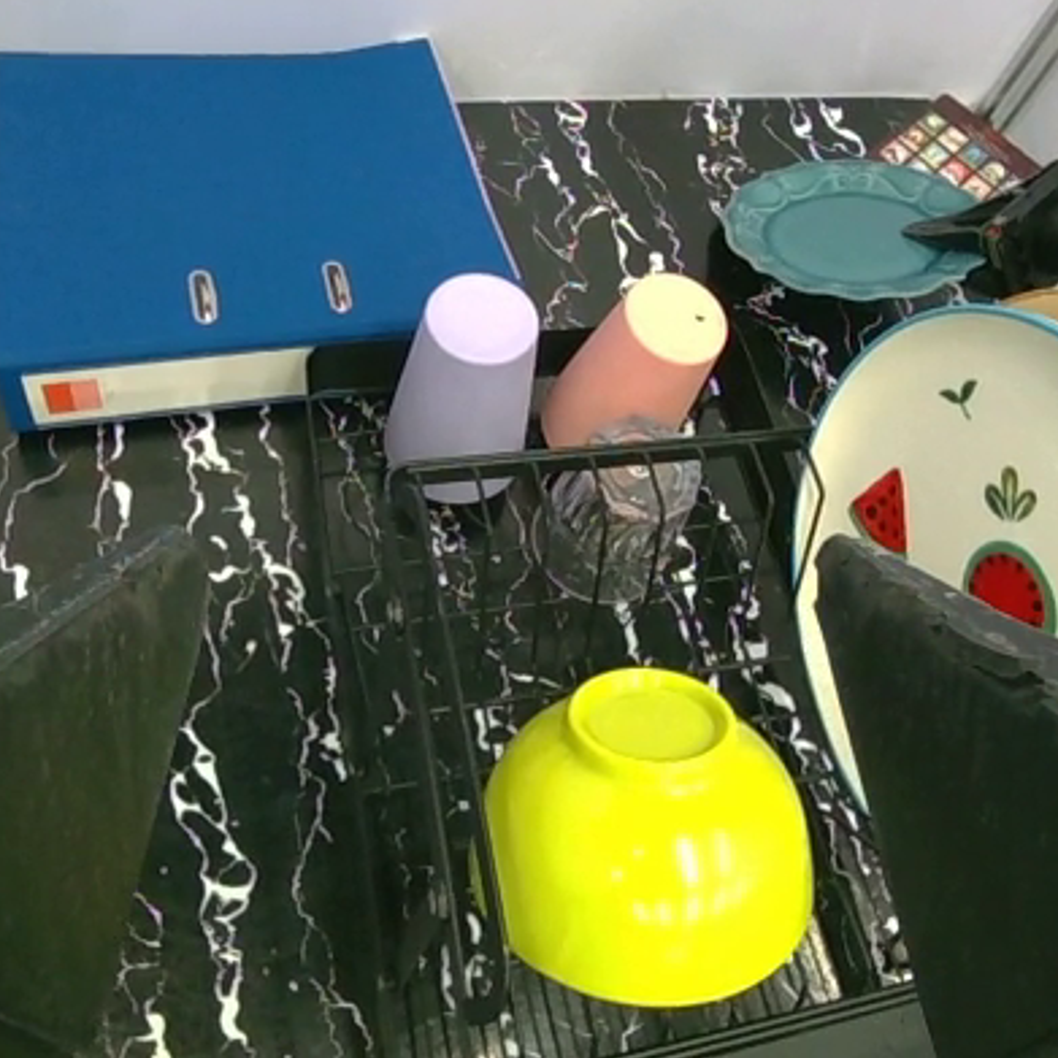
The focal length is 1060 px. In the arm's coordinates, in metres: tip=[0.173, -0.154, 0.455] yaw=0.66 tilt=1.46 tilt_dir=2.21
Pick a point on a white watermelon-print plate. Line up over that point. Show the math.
White watermelon-print plate: pixel (991, 445)
Going straight down, the gripper lands at: (343, 961)
Gap right in the picture ≈ 0.181 m
Gap up in the picture ≈ 0.122 m
Picture right, in the arm's axes = (cos(yaw), sin(yaw)) = (cos(0.66), sin(0.66)) = (0.790, 0.613)
Picture up, in the arm's axes = (-sin(yaw), cos(yaw)) = (-0.613, 0.790)
Move = gap right × picture right + gap up × picture up = 0.181 × (0.790, 0.613) + 0.122 × (-0.613, 0.790) = (0.068, 0.207) m
Goal = tip + move = (0.173, -0.154) + (0.068, 0.207) = (0.241, 0.053) m
Length of the move = √(0.068² + 0.207²) = 0.218 m
Already lined up (within 0.02 m)? 0.218 ≥ 0.02, so no
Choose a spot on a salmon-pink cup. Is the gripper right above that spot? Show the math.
Salmon-pink cup: pixel (642, 369)
Going straight down, the gripper lands at: (343, 961)
Gap right in the picture ≈ 0.125 m
Gap up in the picture ≈ 0.282 m
Picture right, in the arm's axes = (cos(yaw), sin(yaw)) = (cos(0.66), sin(0.66)) = (0.790, 0.613)
Picture up, in the arm's axes = (-sin(yaw), cos(yaw)) = (-0.613, 0.790)
Move = gap right × picture right + gap up × picture up = 0.125 × (0.790, 0.613) + 0.282 × (-0.613, 0.790) = (-0.074, 0.299) m
Goal = tip + move = (0.173, -0.154) + (-0.074, 0.299) = (0.099, 0.145) m
Length of the move = √((-0.074)² + 0.299²) = 0.308 m
Lined up (within 0.02 m)? 0.308 ≥ 0.02, so no
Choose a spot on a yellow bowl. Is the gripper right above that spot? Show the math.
Yellow bowl: pixel (648, 829)
Going straight down, the gripper lands at: (343, 961)
Gap right in the picture ≈ 0.071 m
Gap up in the picture ≈ 0.005 m
Picture right, in the arm's axes = (cos(yaw), sin(yaw)) = (cos(0.66), sin(0.66)) = (0.790, 0.613)
Picture up, in the arm's axes = (-sin(yaw), cos(yaw)) = (-0.613, 0.790)
Move = gap right × picture right + gap up × picture up = 0.071 × (0.790, 0.613) + 0.005 × (-0.613, 0.790) = (0.053, 0.047) m
Goal = tip + move = (0.173, -0.154) + (0.053, 0.047) = (0.226, -0.107) m
Length of the move = √(0.053² + 0.047²) = 0.071 m
Lined up (within 0.02 m)? 0.071 ≥ 0.02, so no
